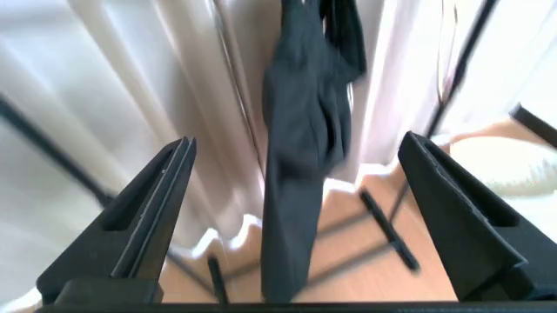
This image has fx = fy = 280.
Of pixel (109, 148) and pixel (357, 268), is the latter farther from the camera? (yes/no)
Yes

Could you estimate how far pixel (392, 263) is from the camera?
117.7 centimetres

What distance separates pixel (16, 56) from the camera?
50.3 centimetres

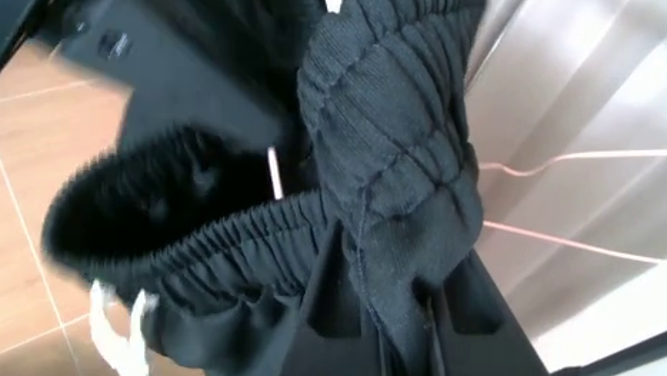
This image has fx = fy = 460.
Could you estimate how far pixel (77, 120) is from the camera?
152.7 centimetres

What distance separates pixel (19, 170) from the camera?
137.5 centimetres

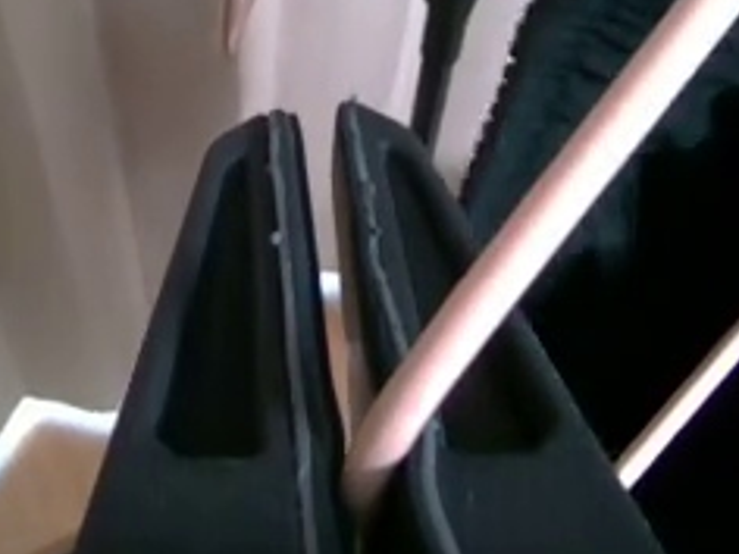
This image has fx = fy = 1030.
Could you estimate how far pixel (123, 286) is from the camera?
113.4 centimetres

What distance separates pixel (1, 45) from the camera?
78.7 centimetres

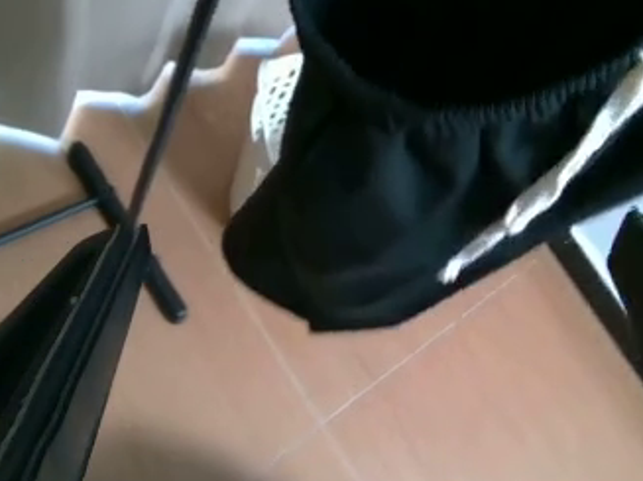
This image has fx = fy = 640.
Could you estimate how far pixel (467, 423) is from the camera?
143.1 centimetres

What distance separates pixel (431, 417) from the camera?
140.4 centimetres

